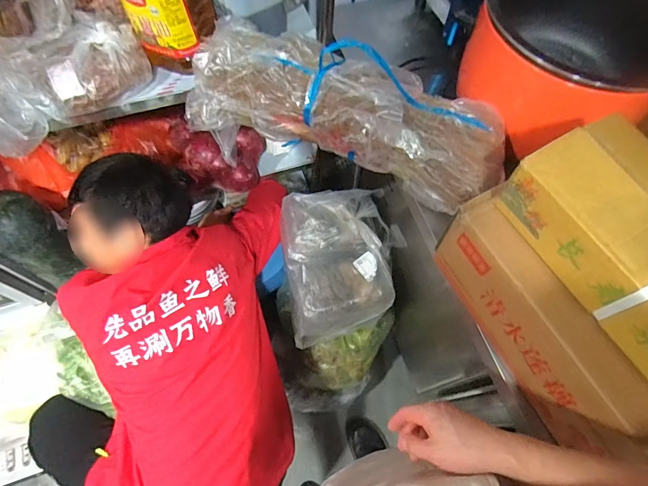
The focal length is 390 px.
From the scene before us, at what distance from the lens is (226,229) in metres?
0.898

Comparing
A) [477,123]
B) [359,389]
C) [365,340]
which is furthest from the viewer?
[359,389]

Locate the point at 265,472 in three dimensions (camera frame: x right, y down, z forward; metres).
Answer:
(-0.131, 0.510, 0.861)

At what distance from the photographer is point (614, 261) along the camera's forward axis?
1.439ft

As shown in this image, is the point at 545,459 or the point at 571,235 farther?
the point at 571,235

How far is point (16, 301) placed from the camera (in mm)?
1047

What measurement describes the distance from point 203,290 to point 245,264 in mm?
147

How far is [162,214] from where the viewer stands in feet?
2.508

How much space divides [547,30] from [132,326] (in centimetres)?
104.8

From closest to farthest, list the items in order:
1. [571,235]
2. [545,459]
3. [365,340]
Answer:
[545,459] < [571,235] < [365,340]

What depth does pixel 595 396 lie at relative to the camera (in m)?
0.474

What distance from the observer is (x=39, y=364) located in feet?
3.604

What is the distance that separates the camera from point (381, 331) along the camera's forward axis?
43.81 inches

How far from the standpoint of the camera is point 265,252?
3.384 feet

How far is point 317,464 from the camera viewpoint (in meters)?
1.266

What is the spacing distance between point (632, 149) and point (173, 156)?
1.070 metres

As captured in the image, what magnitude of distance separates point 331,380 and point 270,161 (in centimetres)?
69.7

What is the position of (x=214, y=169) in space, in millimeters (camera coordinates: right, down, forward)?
(-303, -203, 1075)

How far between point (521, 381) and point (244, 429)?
54.1 cm

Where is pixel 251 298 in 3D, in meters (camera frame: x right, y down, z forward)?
(-0.167, 0.128, 0.896)

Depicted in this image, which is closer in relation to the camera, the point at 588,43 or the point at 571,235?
the point at 571,235

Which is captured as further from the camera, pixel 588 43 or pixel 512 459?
pixel 588 43

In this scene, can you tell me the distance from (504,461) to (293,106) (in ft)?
2.023
